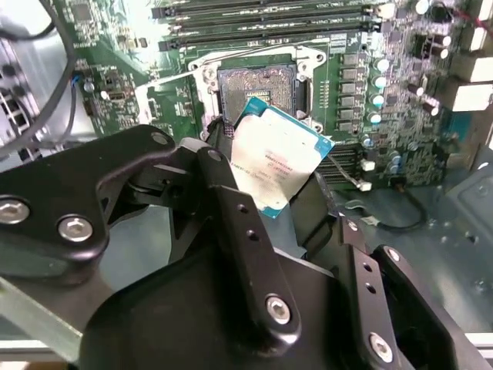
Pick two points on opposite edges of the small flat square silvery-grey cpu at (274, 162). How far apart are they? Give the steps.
Real span ≈ 4.5 cm
Endpoints: (232, 135), (306, 182)
Span in the image = √((306 - 232)² + (182 - 135)²) = 88 px
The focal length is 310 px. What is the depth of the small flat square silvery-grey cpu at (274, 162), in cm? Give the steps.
Distance from the camera = focal length × real span / span in the image = 310 × 4.5 / 88 = 15.9 cm
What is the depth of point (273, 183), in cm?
15.8
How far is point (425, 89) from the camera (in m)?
0.234
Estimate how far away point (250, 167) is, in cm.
15.3
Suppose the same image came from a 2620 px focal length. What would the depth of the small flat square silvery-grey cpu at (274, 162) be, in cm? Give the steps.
Distance from the camera = focal length × real span / span in the image = 2620 × 4.5 / 88 = 134.0 cm
